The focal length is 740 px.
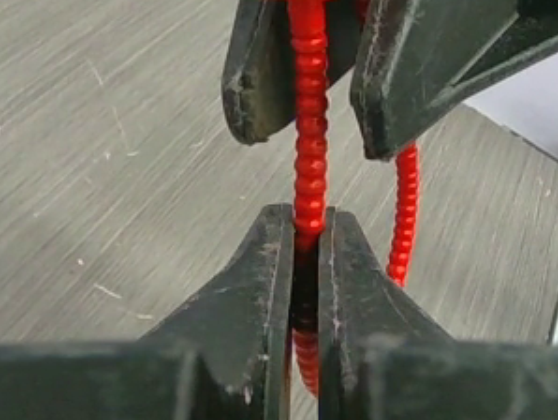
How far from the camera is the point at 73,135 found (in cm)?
50.3

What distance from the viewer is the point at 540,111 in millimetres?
736

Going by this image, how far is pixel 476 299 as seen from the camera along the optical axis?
1.771ft

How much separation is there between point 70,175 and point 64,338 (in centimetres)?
11.5

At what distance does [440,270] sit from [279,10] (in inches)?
17.66

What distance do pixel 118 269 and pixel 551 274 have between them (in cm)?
34.0

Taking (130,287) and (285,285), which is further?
(130,287)

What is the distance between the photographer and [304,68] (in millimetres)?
115

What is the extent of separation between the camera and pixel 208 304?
95 millimetres

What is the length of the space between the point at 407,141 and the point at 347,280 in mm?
27

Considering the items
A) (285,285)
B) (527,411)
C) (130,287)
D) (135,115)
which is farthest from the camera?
(135,115)

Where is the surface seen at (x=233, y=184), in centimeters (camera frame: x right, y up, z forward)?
(-3.2, 1.9, 52.6)

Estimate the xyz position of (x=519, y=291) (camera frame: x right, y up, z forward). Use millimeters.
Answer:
(184, -62, 560)

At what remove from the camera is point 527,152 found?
674 mm

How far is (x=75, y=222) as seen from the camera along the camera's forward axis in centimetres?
46.3

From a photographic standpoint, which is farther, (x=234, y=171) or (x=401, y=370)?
(x=234, y=171)

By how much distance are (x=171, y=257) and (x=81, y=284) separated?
59 millimetres

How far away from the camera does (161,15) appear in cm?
61.1

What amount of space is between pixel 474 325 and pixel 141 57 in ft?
1.06

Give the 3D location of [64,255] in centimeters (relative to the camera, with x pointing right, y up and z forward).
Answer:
(-12.7, -2.6, 44.6)

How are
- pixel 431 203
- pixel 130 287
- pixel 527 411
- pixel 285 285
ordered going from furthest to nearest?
pixel 431 203, pixel 130 287, pixel 285 285, pixel 527 411

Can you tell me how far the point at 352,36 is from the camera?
0.443 ft

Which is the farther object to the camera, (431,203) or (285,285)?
(431,203)
